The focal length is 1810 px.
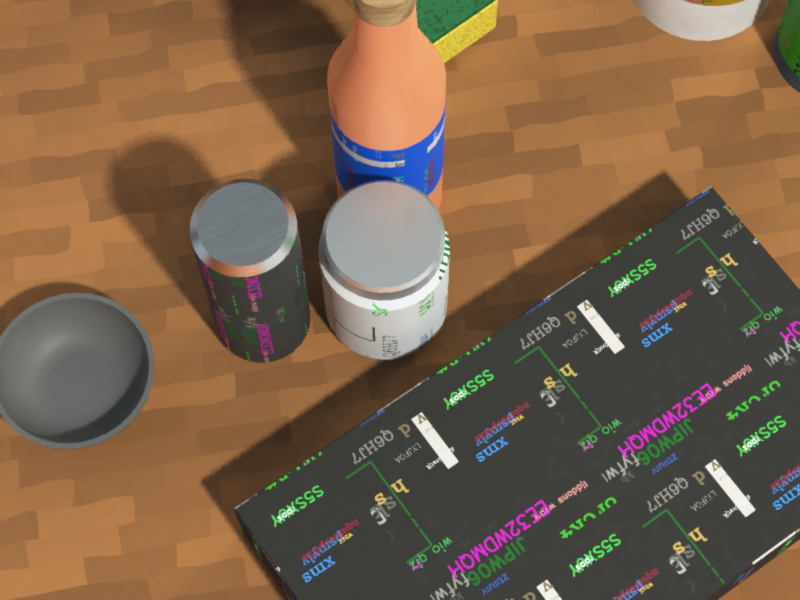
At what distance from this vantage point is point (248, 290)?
2.951 ft

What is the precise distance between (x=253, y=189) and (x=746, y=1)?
13.02 inches

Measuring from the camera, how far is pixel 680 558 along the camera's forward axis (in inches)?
35.86

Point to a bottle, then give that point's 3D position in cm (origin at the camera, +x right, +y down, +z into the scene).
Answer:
(387, 101), at (-0.6, -9.7, 88.8)

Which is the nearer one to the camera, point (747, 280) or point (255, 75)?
point (747, 280)

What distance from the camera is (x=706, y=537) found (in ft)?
3.001

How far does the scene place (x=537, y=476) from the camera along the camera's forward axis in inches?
36.49

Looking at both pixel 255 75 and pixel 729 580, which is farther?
pixel 255 75

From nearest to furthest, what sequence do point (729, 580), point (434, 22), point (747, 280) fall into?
point (729, 580) < point (747, 280) < point (434, 22)

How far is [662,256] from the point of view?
971mm

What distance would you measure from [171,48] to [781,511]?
446 mm

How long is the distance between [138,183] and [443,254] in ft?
0.695

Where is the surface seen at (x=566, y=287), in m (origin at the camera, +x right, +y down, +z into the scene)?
(0.089, -0.007, 0.965)

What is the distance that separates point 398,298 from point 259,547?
14.5cm

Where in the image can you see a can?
(252, 269)

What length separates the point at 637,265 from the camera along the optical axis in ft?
3.179

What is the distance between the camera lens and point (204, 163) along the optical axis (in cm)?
105.0

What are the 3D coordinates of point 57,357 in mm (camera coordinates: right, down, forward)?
(-189, 32, 1002)

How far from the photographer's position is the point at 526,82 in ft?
3.502
